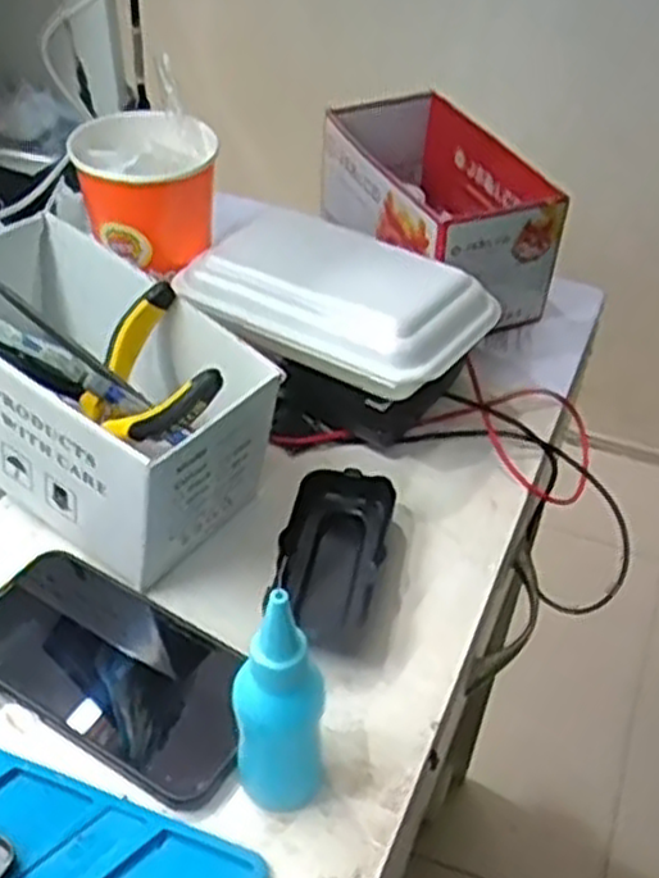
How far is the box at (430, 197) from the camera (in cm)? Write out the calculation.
Endpoints: (325, 117), (555, 267)
Physical size ≈ 19.5 cm
Apparent size = √((555 − 325)² + (267 − 117)²) = 275 px
Focal length ≈ 930 px
Distance = focal length × physical size ÷ apparent size = 930 × 19.5 ÷ 275 = 65.9 cm
